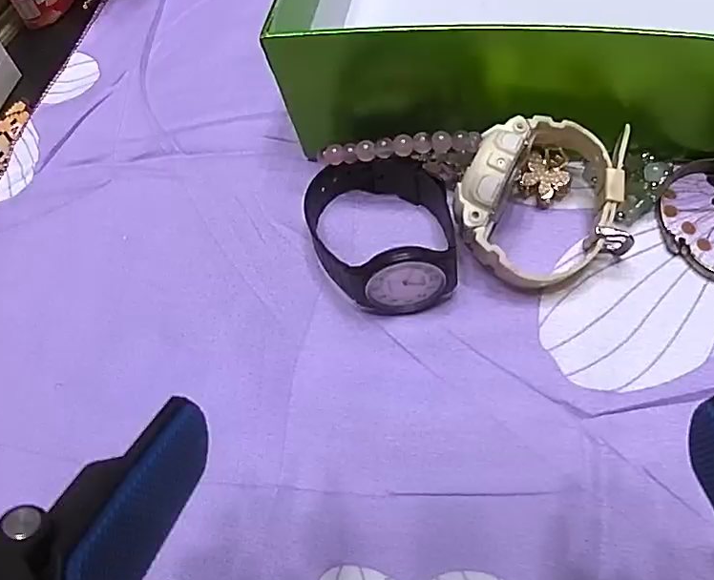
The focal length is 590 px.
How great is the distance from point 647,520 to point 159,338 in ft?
0.651

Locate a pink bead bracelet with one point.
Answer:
[399,149]

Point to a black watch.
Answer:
(385,239)

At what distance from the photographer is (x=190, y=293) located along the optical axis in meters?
0.243

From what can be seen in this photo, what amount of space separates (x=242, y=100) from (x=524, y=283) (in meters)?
0.175

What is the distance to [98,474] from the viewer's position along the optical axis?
87mm

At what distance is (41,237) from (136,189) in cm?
6.1

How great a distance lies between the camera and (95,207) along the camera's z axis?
0.278m

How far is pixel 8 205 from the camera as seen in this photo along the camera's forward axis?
295 mm

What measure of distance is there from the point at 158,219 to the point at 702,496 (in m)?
0.253

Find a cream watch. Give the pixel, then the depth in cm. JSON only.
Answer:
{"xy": [537, 201], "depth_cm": 23.1}

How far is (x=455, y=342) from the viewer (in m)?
0.212

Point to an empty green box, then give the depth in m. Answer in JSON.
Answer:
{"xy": [590, 87], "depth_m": 0.197}

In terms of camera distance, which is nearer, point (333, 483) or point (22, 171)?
point (333, 483)

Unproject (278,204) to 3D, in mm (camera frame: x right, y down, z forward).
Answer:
(-35, -37, 255)

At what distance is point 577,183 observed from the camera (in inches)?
9.13

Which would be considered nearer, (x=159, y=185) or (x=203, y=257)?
(x=203, y=257)

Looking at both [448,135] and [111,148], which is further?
[111,148]

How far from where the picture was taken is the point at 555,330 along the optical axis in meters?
0.206

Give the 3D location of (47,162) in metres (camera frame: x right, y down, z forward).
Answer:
(-0.183, -0.068, 0.303)

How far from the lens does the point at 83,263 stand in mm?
263
